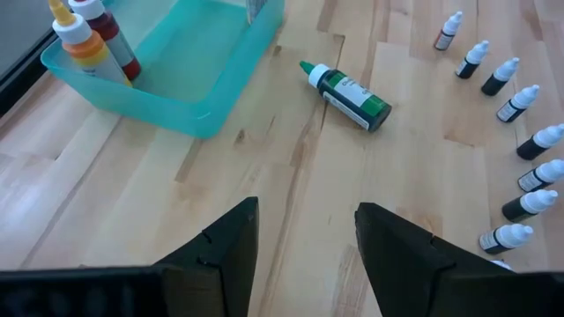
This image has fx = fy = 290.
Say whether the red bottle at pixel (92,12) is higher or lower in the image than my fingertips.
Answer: higher
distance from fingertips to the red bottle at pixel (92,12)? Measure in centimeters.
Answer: 30.8 cm
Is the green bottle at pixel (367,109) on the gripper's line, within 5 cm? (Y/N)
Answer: N
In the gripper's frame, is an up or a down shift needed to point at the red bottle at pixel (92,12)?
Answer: up
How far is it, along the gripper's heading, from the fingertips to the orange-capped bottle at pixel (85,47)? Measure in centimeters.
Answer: 19.3 cm
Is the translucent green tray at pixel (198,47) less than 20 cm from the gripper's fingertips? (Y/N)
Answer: N
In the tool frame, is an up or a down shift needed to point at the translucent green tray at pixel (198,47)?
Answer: up
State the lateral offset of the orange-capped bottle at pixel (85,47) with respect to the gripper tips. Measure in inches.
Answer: 7.9 in to the left
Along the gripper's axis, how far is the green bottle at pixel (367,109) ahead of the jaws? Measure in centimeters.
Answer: 19.6 cm
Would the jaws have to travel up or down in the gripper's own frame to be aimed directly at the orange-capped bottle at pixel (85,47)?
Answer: up
